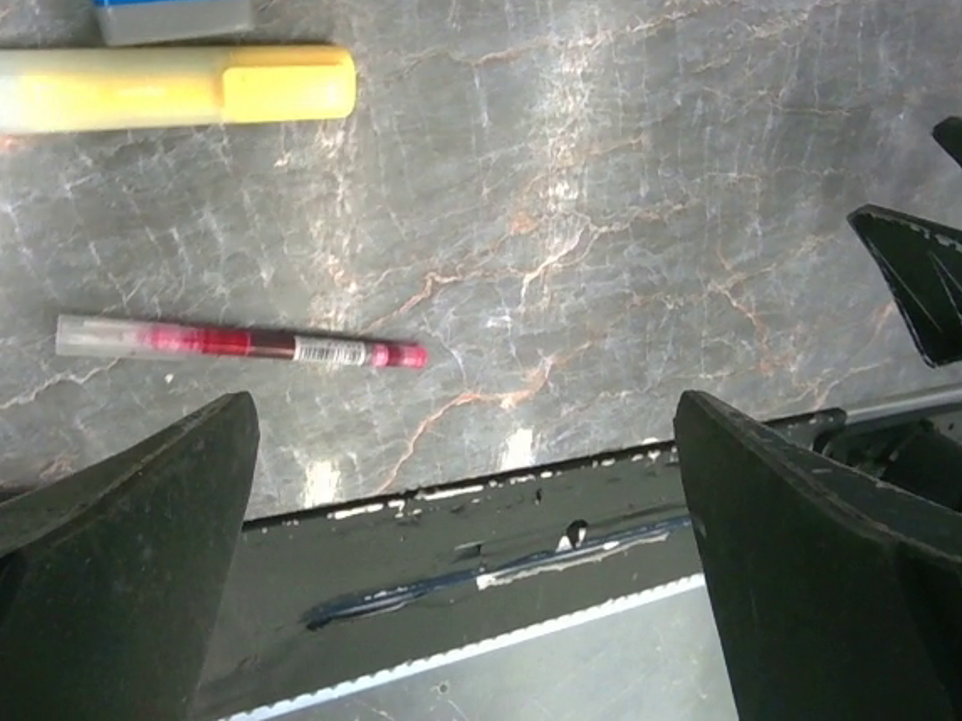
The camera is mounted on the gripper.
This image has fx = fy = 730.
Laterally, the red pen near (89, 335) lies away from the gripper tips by 131 mm to the left.
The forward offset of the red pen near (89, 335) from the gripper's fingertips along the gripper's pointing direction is 75 mm.
